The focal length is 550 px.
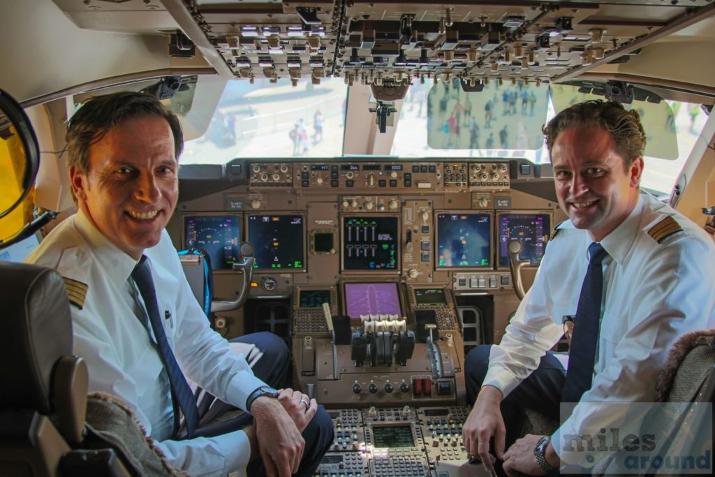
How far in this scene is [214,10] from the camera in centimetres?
165

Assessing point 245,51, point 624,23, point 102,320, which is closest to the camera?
point 102,320

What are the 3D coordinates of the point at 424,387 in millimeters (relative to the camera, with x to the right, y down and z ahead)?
(357, 797, 2951)

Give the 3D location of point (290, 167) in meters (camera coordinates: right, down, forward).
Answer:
(-0.42, -0.45, 3.51)

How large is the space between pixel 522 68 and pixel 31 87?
78.7 inches

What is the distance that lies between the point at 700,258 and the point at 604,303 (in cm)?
35

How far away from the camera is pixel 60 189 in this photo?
288 centimetres

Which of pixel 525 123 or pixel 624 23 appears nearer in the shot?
pixel 624 23

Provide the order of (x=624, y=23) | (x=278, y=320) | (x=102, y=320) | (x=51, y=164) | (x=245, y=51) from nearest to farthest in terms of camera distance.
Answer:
(x=102, y=320)
(x=624, y=23)
(x=245, y=51)
(x=51, y=164)
(x=278, y=320)

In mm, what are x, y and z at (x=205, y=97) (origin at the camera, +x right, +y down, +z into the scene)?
(-1117, -1037, 4051)

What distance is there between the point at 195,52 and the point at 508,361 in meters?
2.08

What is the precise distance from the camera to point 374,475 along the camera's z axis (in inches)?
92.6

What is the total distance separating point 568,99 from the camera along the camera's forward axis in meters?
3.99

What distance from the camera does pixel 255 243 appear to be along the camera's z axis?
3.58 m

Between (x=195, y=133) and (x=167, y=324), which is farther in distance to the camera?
(x=195, y=133)

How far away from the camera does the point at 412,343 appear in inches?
117

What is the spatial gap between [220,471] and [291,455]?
0.71 ft

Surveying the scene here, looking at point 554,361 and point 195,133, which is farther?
point 195,133

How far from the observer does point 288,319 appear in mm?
3646

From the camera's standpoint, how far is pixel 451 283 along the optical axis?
364cm

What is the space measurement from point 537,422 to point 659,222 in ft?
2.86

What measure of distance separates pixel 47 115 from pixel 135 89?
64cm

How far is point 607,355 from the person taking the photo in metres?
1.84
